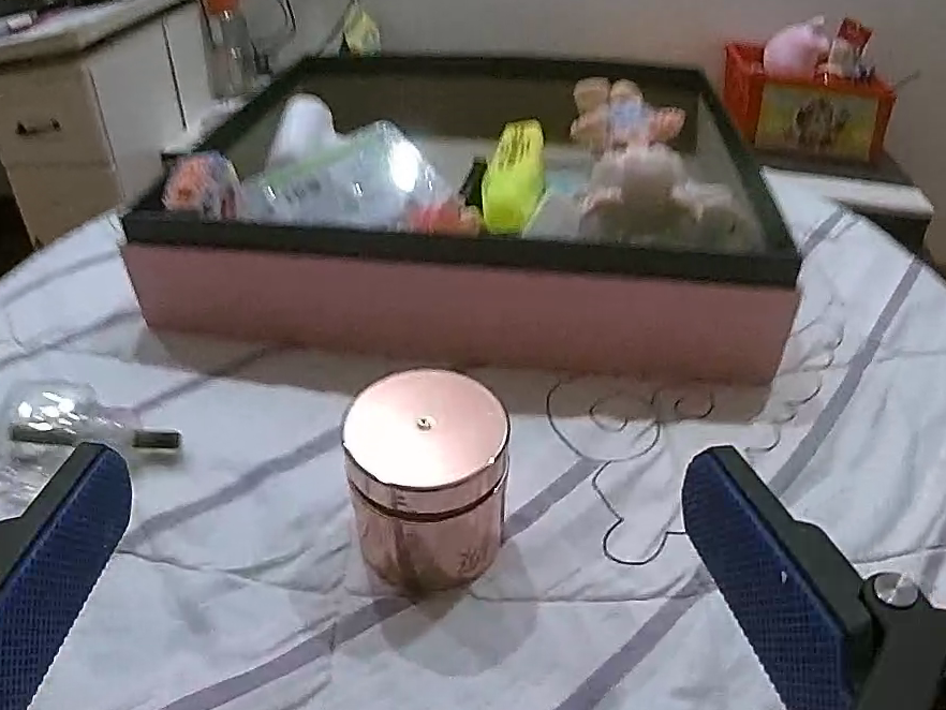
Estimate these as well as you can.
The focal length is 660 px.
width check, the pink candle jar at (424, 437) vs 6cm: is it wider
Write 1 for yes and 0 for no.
0
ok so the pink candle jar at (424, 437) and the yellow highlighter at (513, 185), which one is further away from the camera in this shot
The yellow highlighter is more distant.
